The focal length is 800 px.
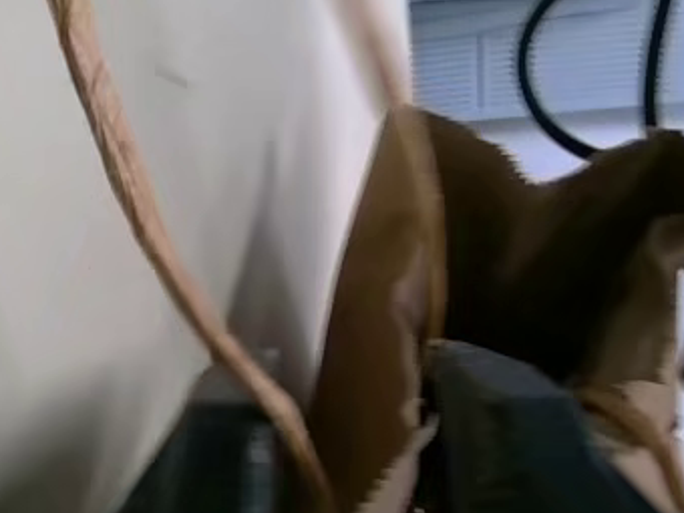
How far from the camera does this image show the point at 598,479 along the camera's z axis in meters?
0.07

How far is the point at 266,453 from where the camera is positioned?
0.07m

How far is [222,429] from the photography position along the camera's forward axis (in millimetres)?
74

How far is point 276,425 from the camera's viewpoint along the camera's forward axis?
78 mm

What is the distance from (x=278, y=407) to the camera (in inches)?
3.18

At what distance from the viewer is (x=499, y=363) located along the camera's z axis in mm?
89
